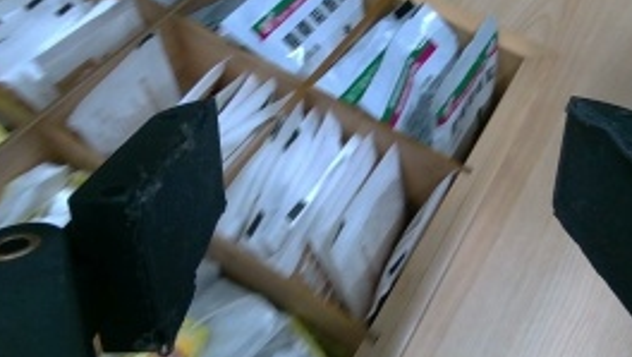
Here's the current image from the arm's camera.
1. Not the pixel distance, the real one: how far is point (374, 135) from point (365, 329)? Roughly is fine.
approx. 7 centimetres
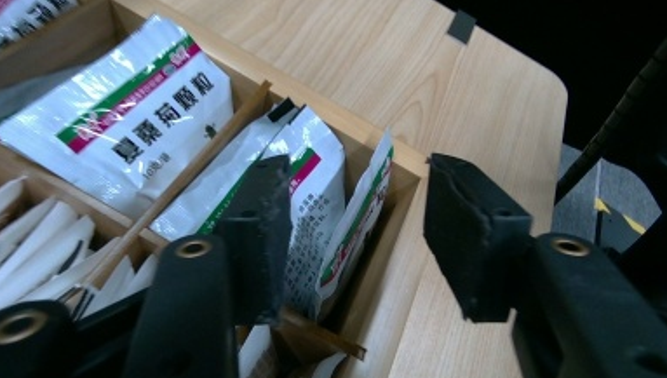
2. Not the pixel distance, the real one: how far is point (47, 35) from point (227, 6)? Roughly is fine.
approx. 16 centimetres
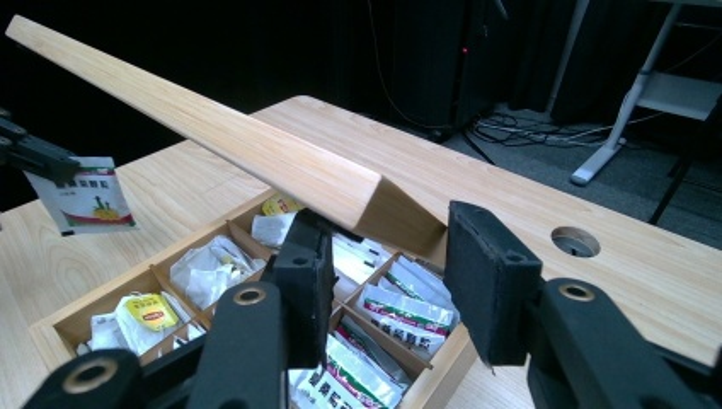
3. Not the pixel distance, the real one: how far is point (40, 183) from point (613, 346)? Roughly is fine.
approx. 42 centimetres
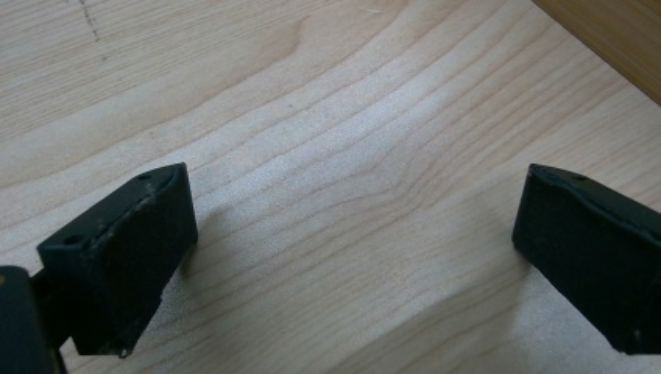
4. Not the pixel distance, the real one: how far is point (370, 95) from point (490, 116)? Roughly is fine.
approx. 4 centimetres
